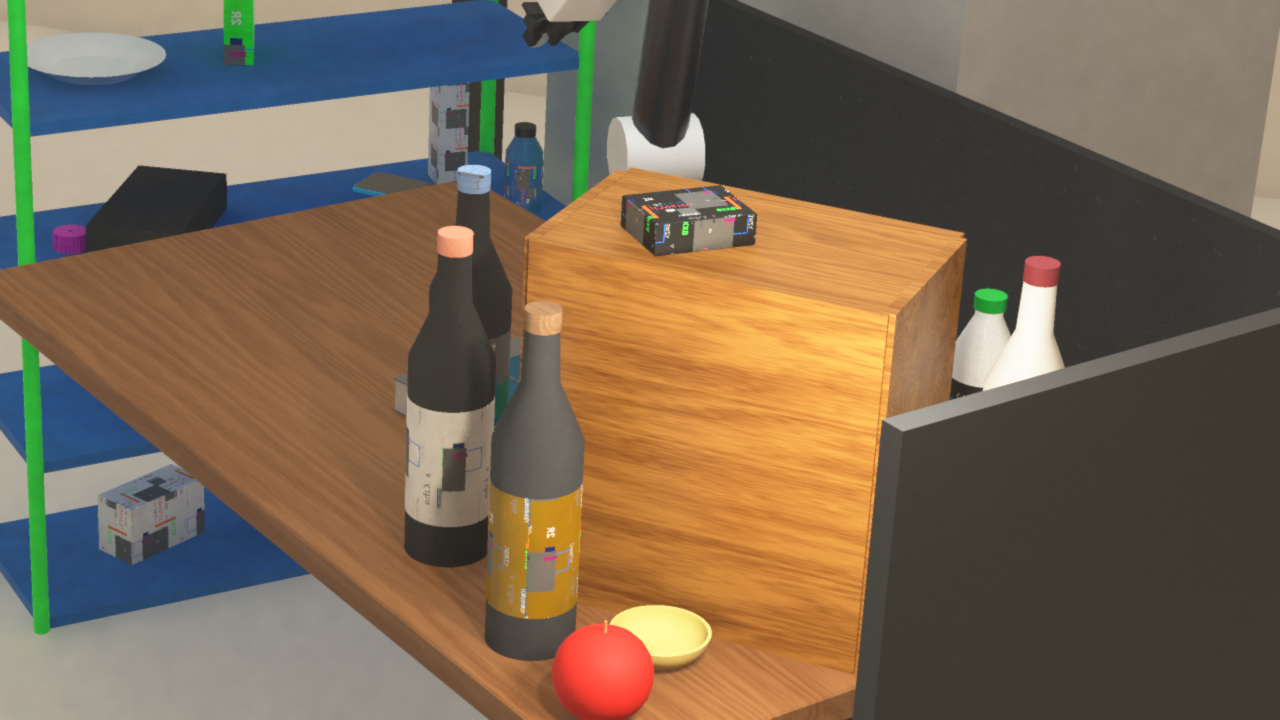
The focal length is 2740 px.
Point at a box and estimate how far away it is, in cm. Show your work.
Pixel: (688, 220)
Edges: (622, 227), (756, 213)
Size in pixels = sqrt((756 - 622)^2 + (227 - 213)^2) = 135 px
True size ≈ 11.2 cm
Distance from the camera = focal length * true size / size in pixels = 2740 * 11.2 / 135 = 227.3 cm
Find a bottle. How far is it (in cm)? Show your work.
Pixel: (449, 418)
Edges: (445, 566), (456, 226)
Size in pixels = sqrt((456 - 445)^2 + (566 - 226)^2) = 340 px
True size ≈ 30.7 cm
Distance from the camera = focal length * true size / size in pixels = 2740 * 30.7 / 340 = 247.4 cm
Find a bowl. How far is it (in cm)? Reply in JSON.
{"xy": [667, 633], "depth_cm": 230.6}
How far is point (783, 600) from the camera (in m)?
2.275
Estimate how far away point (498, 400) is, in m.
2.526
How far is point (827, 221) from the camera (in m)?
2.324
